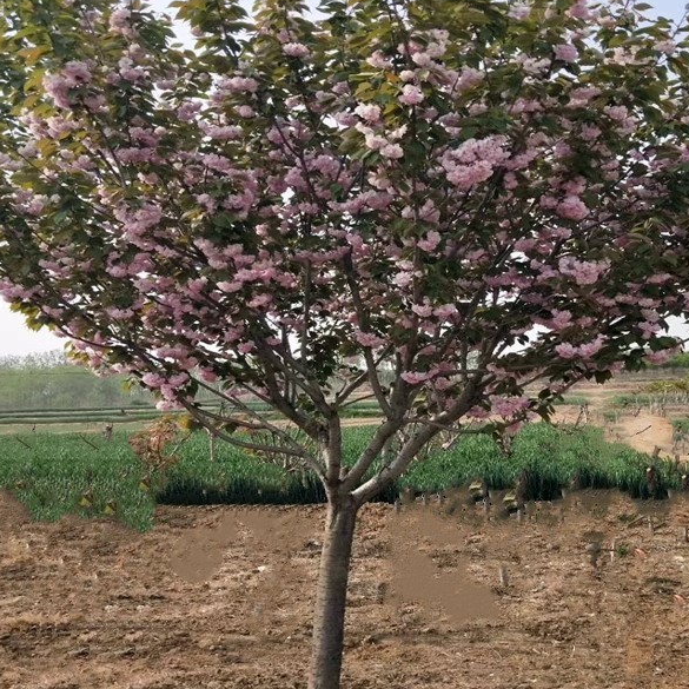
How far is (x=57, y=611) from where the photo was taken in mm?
10346

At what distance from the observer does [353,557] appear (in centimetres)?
1256

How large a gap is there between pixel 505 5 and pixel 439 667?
6.01 metres

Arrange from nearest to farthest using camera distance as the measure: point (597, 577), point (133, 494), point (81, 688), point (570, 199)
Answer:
point (570, 199)
point (81, 688)
point (597, 577)
point (133, 494)

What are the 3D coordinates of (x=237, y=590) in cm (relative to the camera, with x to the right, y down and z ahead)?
(-135, 311, 1115)

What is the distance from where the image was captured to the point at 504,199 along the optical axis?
605cm

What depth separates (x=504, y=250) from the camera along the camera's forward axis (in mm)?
6040

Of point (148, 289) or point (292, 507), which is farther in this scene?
point (292, 507)

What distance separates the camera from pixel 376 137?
16.8ft

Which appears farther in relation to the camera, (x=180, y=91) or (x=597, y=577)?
(x=597, y=577)

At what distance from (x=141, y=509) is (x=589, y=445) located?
1043 centimetres

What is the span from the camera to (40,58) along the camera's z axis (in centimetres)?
568

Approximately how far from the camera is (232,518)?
14895 millimetres

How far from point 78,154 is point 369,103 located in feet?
7.55

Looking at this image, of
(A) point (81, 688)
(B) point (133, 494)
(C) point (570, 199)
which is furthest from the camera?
(B) point (133, 494)

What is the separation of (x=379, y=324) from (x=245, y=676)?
12.1ft

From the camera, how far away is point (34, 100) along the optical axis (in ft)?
20.2

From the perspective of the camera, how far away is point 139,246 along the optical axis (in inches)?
239

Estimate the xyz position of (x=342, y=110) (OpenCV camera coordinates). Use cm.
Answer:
(-2, -160, 586)

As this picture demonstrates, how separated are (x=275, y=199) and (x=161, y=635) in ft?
17.7

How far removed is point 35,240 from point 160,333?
1166 millimetres

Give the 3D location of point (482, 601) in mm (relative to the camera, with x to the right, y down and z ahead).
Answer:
(1664, 3091, 10508)

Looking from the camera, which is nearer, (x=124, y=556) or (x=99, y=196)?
(x=99, y=196)
